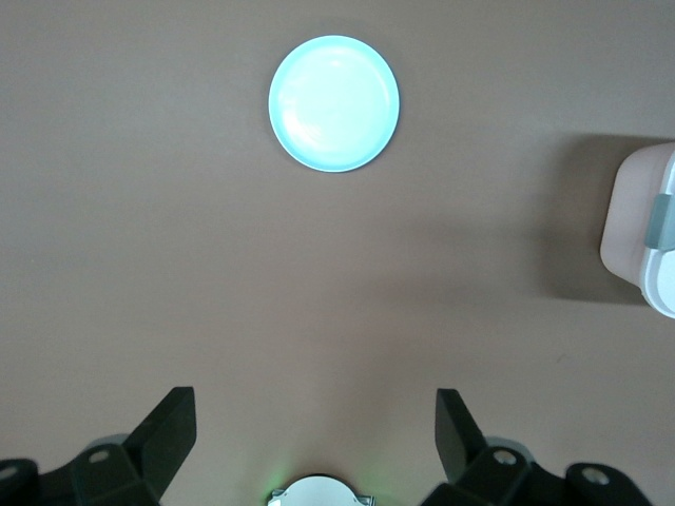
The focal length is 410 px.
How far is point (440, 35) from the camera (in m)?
0.573
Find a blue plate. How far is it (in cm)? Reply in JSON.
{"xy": [333, 90], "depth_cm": 58.4}
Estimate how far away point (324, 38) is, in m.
0.560
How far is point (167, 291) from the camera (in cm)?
66.2
